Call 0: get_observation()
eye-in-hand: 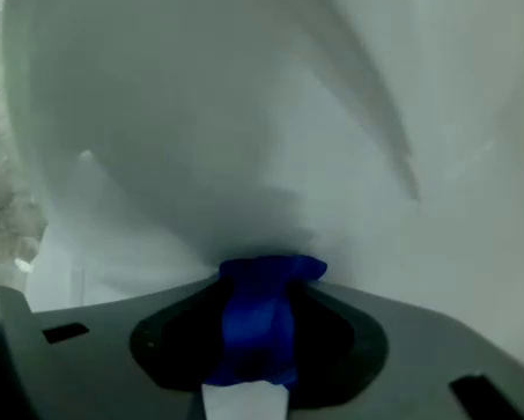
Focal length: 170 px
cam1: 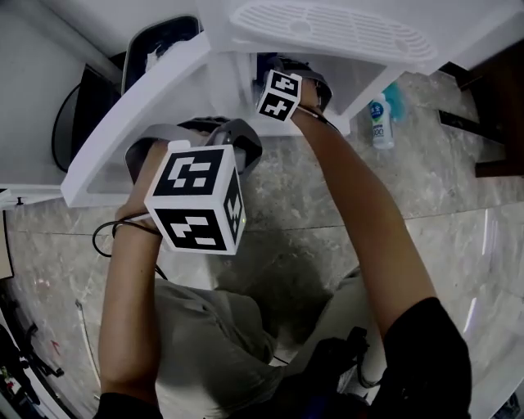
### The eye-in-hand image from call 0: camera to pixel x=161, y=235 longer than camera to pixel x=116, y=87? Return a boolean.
true

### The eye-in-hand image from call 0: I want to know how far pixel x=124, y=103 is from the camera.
roughly 5.8 centimeters

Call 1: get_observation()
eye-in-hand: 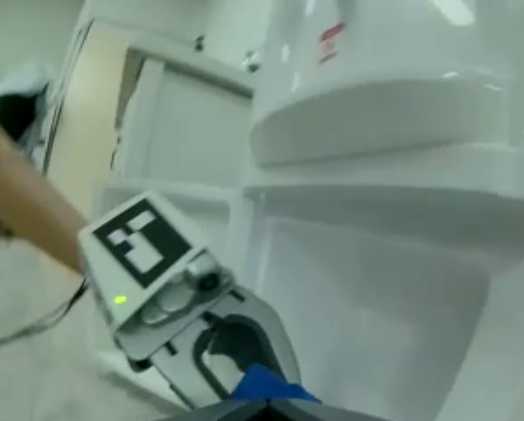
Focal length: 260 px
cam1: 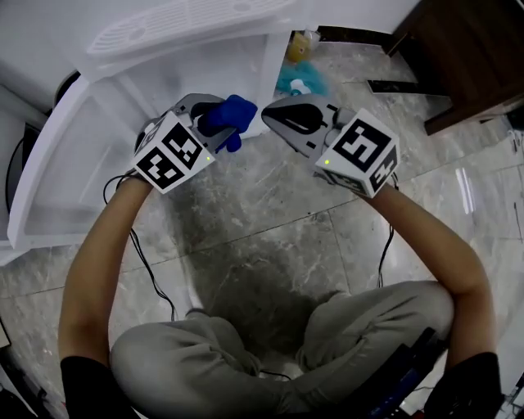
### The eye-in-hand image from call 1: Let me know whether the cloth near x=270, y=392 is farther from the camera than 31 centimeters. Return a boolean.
false

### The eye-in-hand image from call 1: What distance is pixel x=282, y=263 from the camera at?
roughly 31.0 centimeters

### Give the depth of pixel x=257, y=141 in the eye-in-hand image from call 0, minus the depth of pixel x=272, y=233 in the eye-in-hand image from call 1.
-23.2 centimeters

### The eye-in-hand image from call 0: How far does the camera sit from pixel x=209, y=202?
roughly 8.4 centimeters

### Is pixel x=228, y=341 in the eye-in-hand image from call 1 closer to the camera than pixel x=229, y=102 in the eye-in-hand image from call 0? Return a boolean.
false

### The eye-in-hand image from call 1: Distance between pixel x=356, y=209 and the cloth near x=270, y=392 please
roughly 14.7 centimeters

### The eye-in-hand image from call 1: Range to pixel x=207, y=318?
roughly 19.0 centimeters

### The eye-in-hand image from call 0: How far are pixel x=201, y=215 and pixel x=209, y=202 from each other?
roughly 0.9 centimeters

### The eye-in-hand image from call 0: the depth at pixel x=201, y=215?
roughly 8.6 centimeters

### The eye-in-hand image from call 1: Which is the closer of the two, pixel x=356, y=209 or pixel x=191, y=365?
pixel x=191, y=365

